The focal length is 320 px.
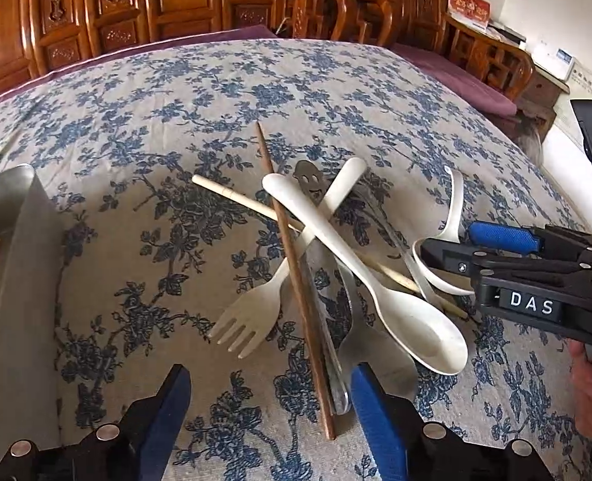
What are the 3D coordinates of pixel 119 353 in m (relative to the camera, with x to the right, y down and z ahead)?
(-0.092, 0.057, 0.140)

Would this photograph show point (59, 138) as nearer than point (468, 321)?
No

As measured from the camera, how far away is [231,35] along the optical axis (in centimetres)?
89.8

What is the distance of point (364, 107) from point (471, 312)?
267 millimetres

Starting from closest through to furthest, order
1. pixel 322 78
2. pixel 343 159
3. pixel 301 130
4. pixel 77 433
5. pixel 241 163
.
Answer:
pixel 77 433, pixel 241 163, pixel 343 159, pixel 301 130, pixel 322 78

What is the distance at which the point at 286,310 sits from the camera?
17.0 cm

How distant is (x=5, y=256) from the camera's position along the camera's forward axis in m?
0.16

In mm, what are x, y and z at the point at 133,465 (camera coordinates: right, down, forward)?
(-40, 54, 56)

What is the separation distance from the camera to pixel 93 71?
1.348ft

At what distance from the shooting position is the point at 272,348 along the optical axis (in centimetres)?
15.4

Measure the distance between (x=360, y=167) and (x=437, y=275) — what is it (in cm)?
8.2

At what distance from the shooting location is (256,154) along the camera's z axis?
0.26 metres

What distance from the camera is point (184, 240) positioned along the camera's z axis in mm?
192

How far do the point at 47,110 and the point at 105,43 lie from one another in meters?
0.81

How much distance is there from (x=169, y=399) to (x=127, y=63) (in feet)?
1.82

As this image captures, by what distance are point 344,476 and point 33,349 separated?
0.16 m

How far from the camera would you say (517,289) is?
114 millimetres

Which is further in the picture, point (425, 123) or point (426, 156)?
point (425, 123)

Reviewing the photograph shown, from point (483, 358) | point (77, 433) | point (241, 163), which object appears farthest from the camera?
point (241, 163)

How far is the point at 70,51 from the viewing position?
78.7 centimetres

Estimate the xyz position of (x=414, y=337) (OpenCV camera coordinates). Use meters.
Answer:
(0.066, 0.051, 0.161)

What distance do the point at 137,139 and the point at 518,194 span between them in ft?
1.31
